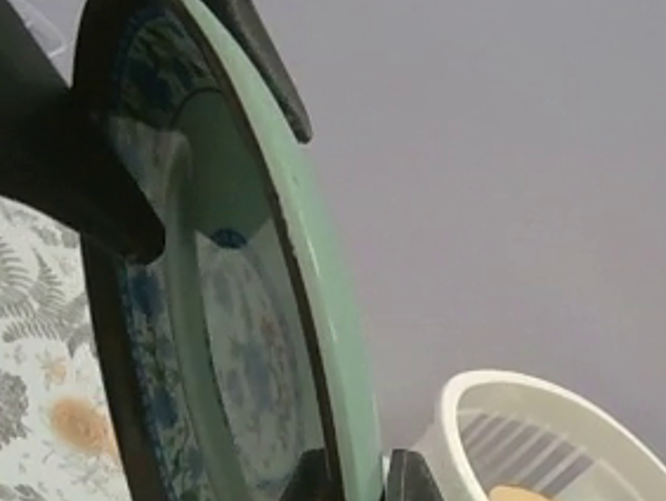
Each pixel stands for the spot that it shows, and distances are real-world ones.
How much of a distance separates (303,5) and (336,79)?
5.4cm

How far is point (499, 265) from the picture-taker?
0.711 m

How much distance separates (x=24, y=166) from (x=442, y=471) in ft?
1.240

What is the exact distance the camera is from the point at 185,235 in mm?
192

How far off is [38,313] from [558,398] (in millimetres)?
369

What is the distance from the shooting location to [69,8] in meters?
0.683

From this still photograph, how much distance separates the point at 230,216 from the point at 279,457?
46 mm

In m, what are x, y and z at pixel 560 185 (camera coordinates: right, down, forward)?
(0.166, -0.046, 0.678)

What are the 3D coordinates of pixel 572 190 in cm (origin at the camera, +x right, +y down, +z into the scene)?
(17.5, -4.3, 67.8)

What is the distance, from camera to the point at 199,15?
0.144m

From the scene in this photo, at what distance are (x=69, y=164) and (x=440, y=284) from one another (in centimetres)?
55.6

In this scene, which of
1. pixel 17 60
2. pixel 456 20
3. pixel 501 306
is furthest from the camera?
pixel 501 306

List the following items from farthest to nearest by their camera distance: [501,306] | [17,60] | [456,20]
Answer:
[501,306], [456,20], [17,60]

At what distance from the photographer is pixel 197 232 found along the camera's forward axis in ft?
0.616

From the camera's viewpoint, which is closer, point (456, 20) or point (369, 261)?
point (456, 20)

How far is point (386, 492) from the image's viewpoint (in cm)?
11.8

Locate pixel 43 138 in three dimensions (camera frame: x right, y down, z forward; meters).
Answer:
(-0.056, -0.021, 0.185)

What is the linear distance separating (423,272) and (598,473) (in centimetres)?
21.4

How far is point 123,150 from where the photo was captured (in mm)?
198

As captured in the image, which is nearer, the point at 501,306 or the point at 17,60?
the point at 17,60

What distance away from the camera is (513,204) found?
68.9 centimetres

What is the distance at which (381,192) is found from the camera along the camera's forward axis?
70.0cm
